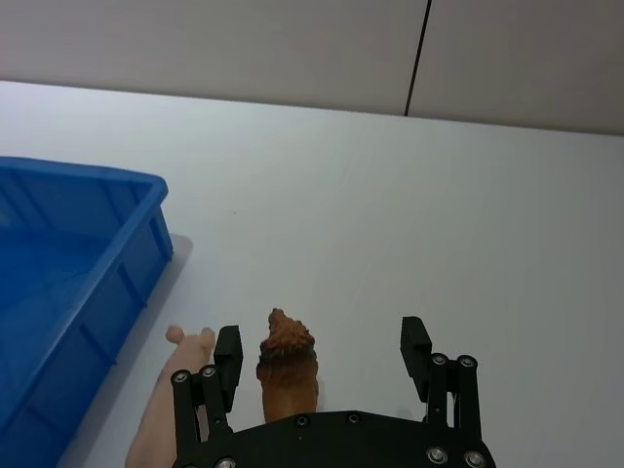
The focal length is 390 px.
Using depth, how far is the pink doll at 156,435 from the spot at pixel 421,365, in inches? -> The real-world distance between the pink doll at 156,435 and the spot at pixel 421,365 is approximately 5.1 in.
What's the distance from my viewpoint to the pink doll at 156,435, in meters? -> Relative to the camera, the pink doll at 156,435 sits at a depth of 0.182 m.
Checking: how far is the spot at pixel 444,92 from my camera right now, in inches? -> Relative to the camera, the spot at pixel 444,92 sits at a depth of 18.8 in.
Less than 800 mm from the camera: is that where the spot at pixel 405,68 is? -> yes
